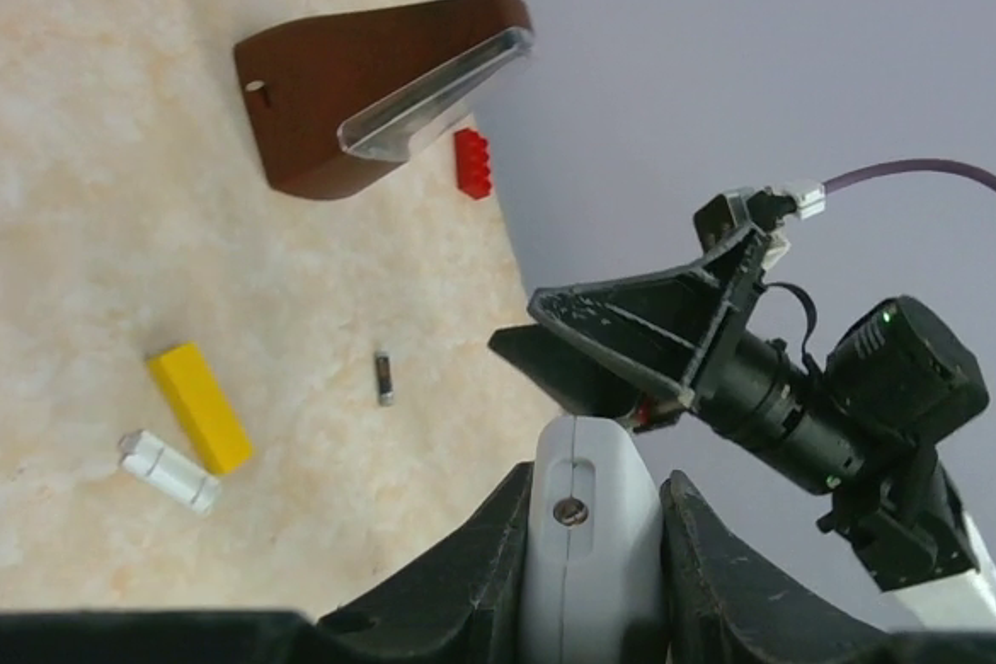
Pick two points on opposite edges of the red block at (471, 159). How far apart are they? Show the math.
Physical span ≈ 7.2 cm
Edges: (468, 128), (477, 199)
Span in the image = √((477 - 468)² + (199 - 128)²) = 72 px
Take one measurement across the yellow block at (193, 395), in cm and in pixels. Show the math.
Physical span ≈ 7.6 cm
Edges: (168, 350), (235, 468)
Span in the image = √((235 - 168)² + (468 - 350)²) = 136 px
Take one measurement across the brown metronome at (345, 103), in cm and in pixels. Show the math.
Physical span ≈ 17.8 cm
Edges: (250, 122), (499, 73)
Span in the image = √((499 - 250)² + (122 - 73)²) = 254 px
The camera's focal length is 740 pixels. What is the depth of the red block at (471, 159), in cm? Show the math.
Depth = focal length × physical span / span in the image = 740 × 7.2 / 72 = 74.0 cm
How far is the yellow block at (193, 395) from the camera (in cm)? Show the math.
Depth = focal length × physical span / span in the image = 740 × 7.6 / 136 = 41.4 cm
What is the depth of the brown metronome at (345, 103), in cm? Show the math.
Depth = focal length × physical span / span in the image = 740 × 17.8 / 254 = 51.9 cm
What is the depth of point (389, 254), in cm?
61.9
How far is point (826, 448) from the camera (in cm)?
40.4
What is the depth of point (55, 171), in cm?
38.0
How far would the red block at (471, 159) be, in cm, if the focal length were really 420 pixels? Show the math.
Depth = focal length × physical span / span in the image = 420 × 7.2 / 72 = 42.0 cm
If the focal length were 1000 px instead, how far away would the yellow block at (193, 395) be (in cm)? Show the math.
Depth = focal length × physical span / span in the image = 1000 × 7.6 / 136 = 55.9 cm
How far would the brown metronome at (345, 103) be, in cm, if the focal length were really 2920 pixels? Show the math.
Depth = focal length × physical span / span in the image = 2920 × 17.8 / 254 = 204.6 cm
